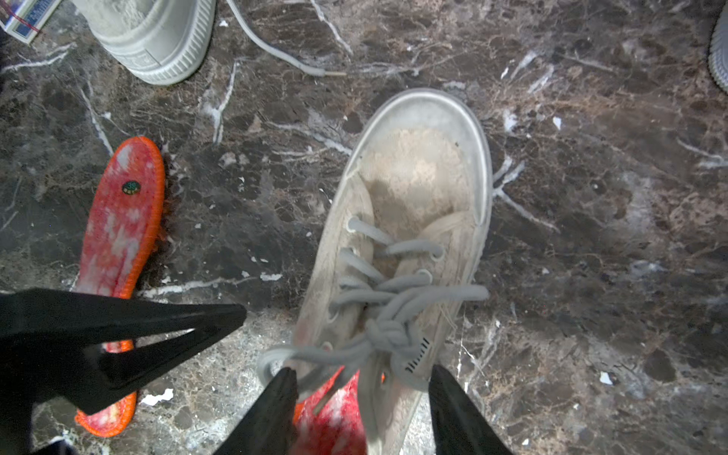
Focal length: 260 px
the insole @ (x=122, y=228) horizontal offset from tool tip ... left: 20 centimetres
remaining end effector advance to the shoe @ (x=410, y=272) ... 4 centimetres
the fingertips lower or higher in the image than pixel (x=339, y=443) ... higher
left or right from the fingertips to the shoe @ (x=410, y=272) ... right
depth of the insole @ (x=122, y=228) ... 22 centimetres
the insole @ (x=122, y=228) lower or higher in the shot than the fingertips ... higher
